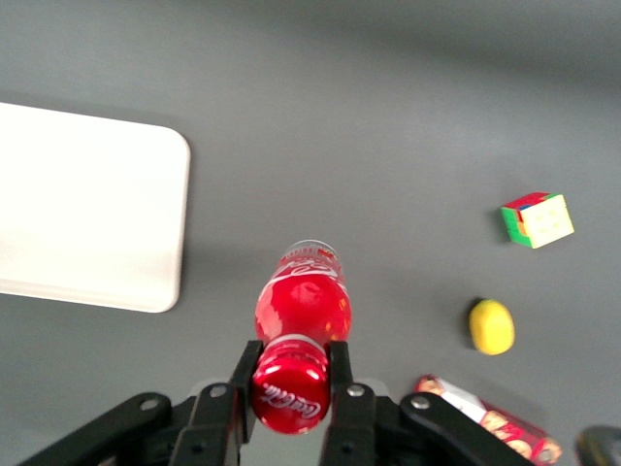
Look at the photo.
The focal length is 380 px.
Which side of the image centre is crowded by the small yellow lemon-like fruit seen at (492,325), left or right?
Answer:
right
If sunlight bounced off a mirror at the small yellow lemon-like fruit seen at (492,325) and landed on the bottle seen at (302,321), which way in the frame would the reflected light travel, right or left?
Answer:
left
